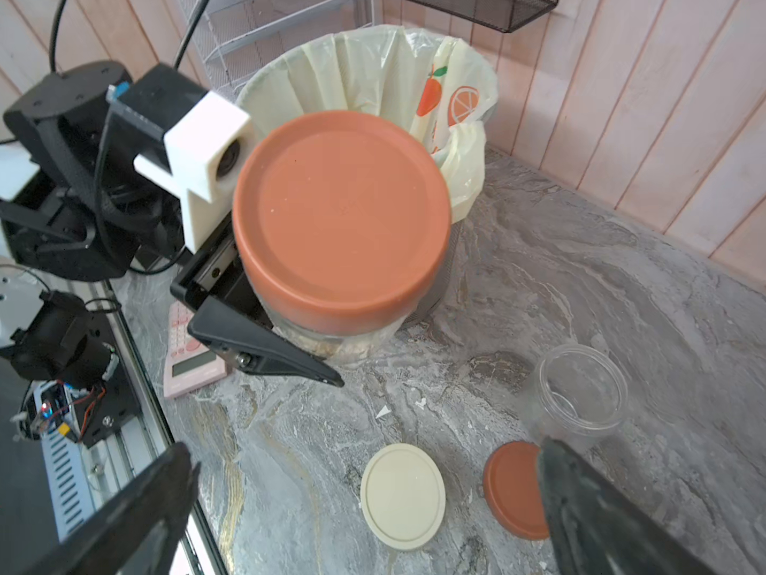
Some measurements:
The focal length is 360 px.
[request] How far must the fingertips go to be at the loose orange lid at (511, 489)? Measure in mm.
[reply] About 359 millimetres
